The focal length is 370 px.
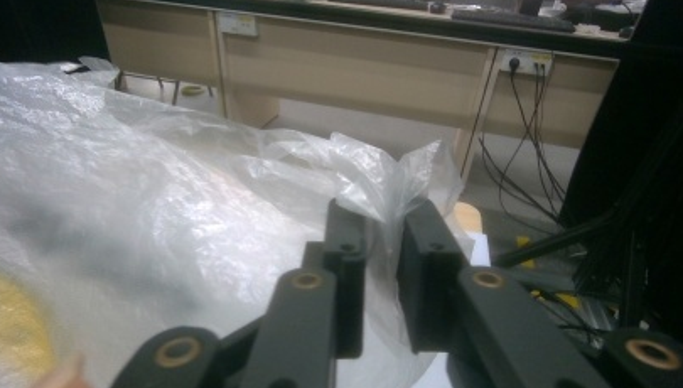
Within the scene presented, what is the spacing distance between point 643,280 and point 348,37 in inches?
50.84

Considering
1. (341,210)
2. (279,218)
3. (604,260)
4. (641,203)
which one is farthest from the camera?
(604,260)

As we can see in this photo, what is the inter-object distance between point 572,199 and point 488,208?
42.3 cm

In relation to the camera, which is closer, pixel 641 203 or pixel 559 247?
pixel 641 203

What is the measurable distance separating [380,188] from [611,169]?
127.3 centimetres

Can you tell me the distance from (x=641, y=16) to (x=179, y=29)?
164.8cm

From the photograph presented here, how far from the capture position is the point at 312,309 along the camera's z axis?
62 millimetres

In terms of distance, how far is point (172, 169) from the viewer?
17.7cm

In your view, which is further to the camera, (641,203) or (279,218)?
(641,203)

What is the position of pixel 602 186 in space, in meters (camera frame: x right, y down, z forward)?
(0.816, -0.024, 1.127)

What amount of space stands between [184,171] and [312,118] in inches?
87.32

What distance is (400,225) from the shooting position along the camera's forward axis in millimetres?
93

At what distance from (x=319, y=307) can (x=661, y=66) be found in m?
1.213

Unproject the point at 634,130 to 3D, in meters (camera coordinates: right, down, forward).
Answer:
(0.817, -0.176, 1.005)

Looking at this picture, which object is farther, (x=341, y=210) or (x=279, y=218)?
(x=279, y=218)

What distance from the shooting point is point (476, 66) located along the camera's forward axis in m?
1.417

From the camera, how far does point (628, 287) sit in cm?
103.6

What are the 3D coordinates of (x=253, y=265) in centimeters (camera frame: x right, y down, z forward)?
(-3.8, 3.1, 16.0)

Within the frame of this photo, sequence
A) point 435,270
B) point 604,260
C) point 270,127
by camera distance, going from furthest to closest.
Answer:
point 270,127 → point 604,260 → point 435,270

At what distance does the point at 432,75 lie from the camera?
1477 millimetres

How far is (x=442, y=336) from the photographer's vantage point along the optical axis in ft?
0.259

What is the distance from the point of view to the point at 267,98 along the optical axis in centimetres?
213.4

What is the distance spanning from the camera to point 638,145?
101.6 centimetres
